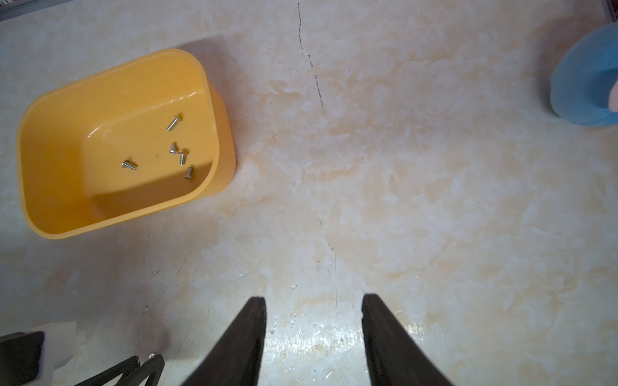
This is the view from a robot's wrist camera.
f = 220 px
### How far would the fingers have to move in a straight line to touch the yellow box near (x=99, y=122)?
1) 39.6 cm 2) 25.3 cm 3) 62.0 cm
1

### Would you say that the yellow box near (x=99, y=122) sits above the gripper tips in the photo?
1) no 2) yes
2

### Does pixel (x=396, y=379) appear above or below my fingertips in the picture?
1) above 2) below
2

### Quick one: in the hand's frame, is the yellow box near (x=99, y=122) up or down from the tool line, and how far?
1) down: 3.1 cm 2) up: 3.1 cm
2

